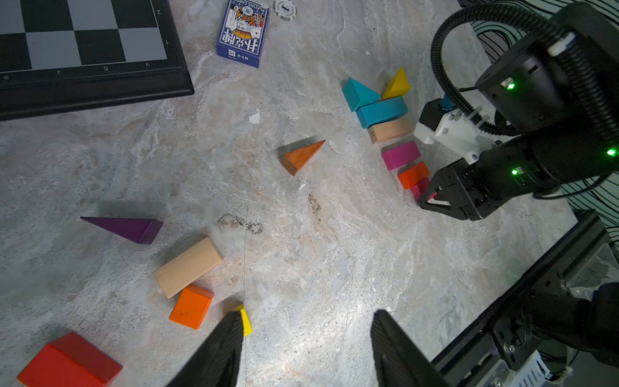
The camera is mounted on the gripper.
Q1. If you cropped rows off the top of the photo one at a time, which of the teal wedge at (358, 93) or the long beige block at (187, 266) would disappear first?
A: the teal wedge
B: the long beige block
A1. A

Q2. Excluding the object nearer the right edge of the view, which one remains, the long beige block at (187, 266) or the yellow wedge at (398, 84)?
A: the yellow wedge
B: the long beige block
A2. B

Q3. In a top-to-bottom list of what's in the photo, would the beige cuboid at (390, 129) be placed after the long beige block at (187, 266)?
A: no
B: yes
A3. A

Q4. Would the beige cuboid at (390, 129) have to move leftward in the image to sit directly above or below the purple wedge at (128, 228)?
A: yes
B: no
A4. A

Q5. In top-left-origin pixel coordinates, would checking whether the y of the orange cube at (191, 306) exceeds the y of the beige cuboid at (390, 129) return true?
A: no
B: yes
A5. B

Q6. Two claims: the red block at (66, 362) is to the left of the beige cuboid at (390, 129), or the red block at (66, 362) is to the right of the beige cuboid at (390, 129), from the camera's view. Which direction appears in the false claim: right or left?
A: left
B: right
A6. B

